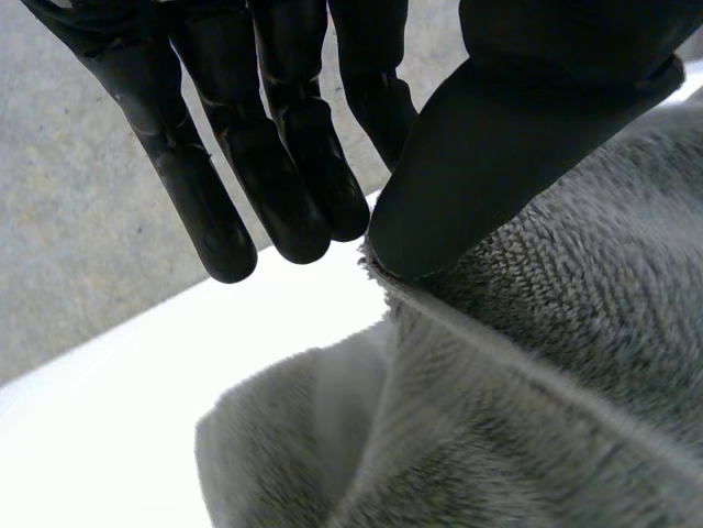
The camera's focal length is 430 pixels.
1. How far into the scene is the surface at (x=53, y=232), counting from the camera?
523 millimetres
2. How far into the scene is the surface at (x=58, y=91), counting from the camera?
501 millimetres
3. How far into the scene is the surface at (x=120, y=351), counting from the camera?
484 millimetres
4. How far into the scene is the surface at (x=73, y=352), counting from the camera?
539 millimetres
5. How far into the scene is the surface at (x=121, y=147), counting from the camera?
539 millimetres
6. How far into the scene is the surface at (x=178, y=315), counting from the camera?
520 millimetres
